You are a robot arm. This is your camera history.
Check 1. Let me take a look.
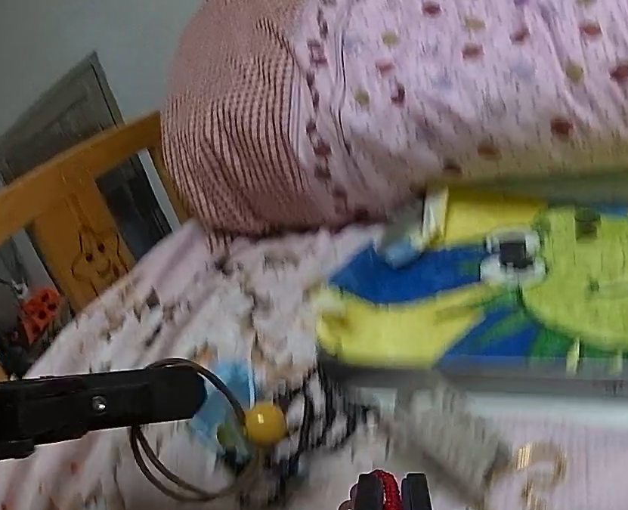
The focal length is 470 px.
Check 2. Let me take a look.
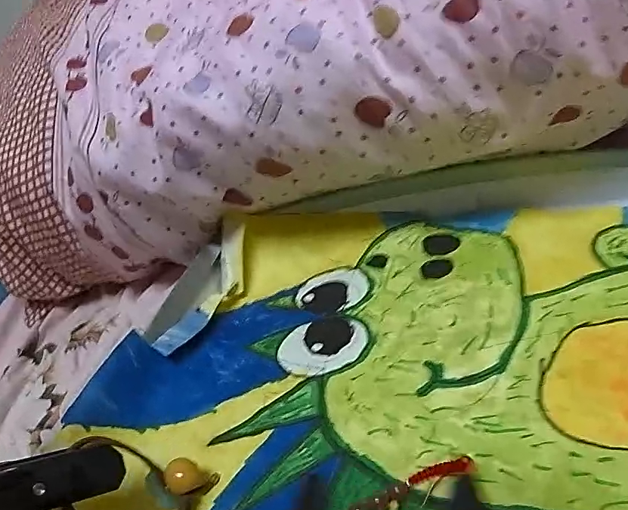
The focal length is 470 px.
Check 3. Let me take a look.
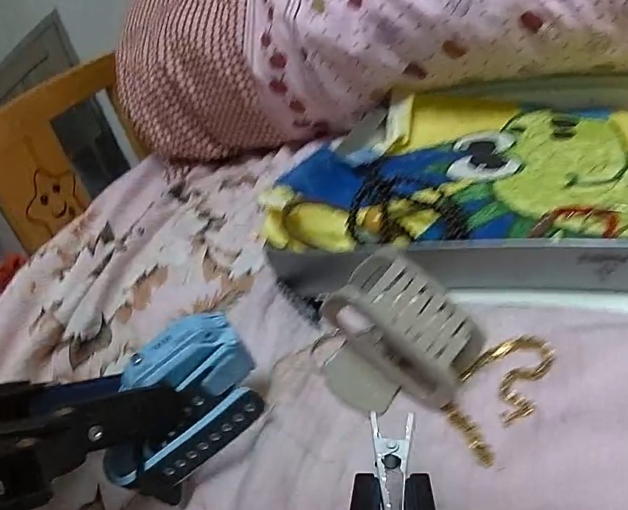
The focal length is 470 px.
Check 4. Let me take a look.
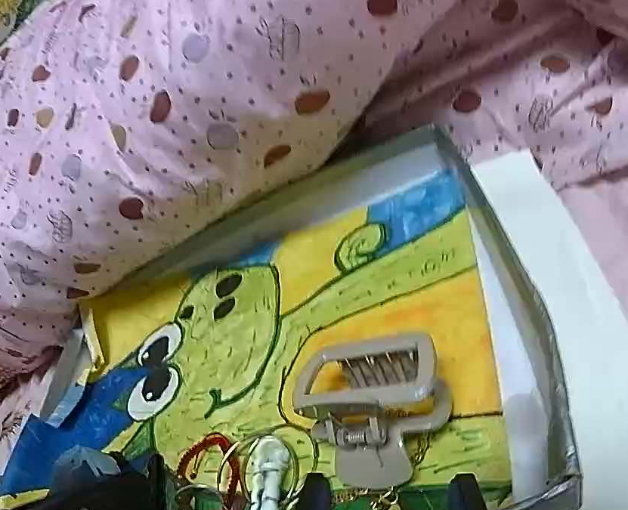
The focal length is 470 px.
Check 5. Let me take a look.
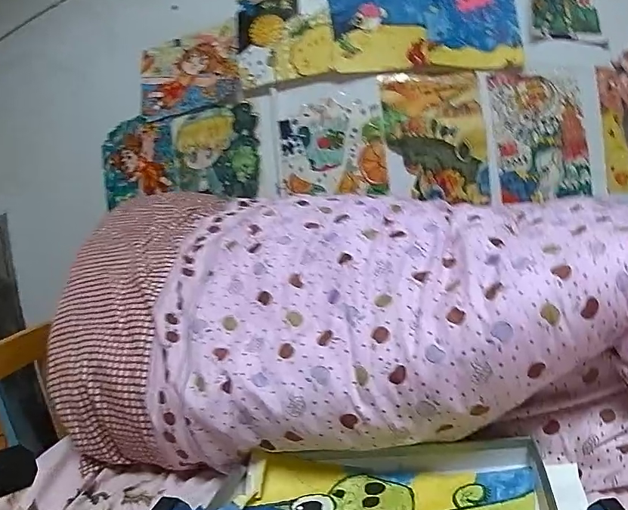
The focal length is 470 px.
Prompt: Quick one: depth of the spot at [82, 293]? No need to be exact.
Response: Approx. 655 mm

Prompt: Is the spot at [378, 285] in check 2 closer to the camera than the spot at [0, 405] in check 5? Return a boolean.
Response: True

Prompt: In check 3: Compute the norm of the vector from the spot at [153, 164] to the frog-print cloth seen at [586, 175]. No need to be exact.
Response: Approx. 521 mm

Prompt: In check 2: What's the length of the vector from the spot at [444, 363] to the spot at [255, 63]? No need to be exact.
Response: Approx. 184 mm

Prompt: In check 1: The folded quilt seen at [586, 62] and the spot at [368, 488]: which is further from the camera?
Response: The folded quilt seen at [586, 62]

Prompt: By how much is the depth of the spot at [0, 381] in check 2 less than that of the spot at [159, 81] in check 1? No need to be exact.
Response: 967 mm

